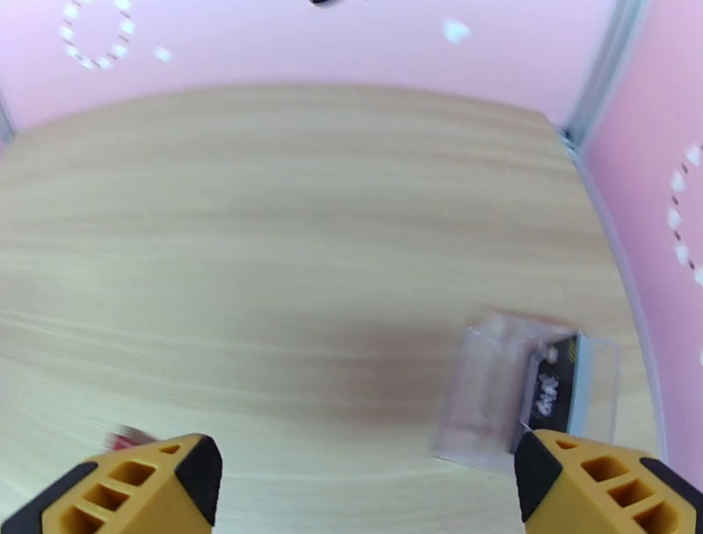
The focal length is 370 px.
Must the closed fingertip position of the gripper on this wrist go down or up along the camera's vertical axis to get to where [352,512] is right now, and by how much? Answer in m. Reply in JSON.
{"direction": "down", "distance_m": 0.113}

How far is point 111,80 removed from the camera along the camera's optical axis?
0.443 metres

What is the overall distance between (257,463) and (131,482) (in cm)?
18.3

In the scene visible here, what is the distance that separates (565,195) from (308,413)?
0.380 m

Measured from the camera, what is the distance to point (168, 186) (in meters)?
0.362

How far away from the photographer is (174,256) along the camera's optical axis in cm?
31.4

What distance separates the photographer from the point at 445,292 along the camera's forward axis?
0.315 metres

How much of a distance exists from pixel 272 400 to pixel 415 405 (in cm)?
10.5

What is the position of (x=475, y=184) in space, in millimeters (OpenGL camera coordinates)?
(123, 101, -391)

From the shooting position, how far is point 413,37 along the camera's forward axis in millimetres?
433

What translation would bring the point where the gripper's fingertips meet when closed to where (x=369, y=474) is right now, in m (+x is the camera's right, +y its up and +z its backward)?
(0.001, -0.090, -0.141)

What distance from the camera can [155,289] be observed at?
0.294m

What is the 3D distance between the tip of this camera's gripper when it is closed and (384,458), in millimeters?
169

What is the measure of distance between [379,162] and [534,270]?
0.661 ft

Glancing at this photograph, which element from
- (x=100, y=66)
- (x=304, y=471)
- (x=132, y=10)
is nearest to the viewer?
(x=304, y=471)

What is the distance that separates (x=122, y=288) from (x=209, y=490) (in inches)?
11.14

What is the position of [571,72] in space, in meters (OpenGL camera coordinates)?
(0.324, 0.320, -0.440)

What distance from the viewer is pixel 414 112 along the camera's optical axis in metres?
0.460

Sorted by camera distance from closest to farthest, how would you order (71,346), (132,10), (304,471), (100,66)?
(304,471), (71,346), (132,10), (100,66)

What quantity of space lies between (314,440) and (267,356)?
0.074 m

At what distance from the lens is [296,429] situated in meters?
0.245

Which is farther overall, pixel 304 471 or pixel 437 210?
pixel 437 210

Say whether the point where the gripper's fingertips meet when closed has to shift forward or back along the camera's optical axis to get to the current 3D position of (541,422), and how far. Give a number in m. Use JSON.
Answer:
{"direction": "forward", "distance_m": 0.122}

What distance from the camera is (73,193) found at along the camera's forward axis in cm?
35.3

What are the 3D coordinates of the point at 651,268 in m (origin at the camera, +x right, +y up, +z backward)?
(0.365, 0.010, -0.360)

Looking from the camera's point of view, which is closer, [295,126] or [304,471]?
[304,471]

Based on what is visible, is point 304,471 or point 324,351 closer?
point 304,471
